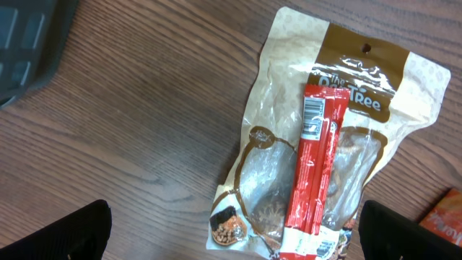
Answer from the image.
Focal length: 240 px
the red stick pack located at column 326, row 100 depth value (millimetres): 178
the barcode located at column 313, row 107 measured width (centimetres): 1.5
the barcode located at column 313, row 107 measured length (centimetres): 3.2
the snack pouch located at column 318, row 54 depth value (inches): 7.3
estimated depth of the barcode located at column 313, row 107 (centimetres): 17.9
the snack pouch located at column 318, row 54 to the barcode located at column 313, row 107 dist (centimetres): 4.4
